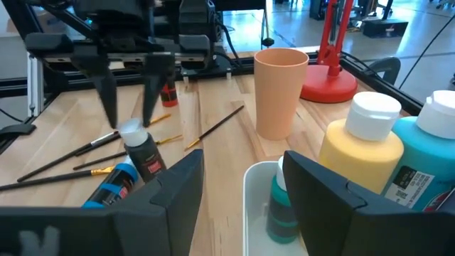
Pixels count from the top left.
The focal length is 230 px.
If the items were numbered upward starting from the bottom of the picture, which of the white cap seen at x=373, y=114 or the small blue bottle seen at x=421, y=183 gets the larger number?
Answer:
the white cap
When adding a border on one side to centre the small blue bottle seen at x=421, y=183, which side gets the border, right or left?
Answer:
right
Counting pixel columns from the left edge, does the yellow bottle seen at x=360, y=153 come after the middle column?
Answer:
yes
